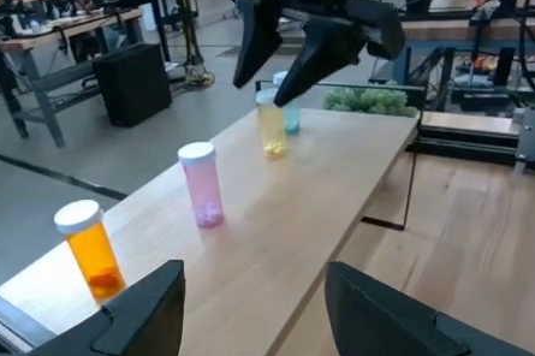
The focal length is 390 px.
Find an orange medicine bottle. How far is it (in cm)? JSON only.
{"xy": [78, 217], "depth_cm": 22.1}
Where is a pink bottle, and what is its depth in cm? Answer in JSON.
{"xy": [196, 154], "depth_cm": 27.1}
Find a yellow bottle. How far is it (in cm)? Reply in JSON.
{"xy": [268, 112], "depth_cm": 34.8}
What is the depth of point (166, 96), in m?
3.635
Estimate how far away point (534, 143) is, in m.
0.573
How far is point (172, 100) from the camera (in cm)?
388.0
